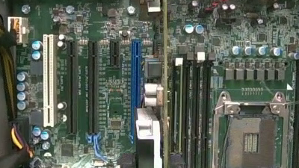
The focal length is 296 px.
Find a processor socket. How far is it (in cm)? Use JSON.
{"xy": [250, 141], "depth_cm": 29.3}
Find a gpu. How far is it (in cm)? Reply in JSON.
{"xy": [149, 148], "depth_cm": 13.2}
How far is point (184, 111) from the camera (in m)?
0.287
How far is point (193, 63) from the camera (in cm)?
28.0
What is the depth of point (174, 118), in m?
0.288
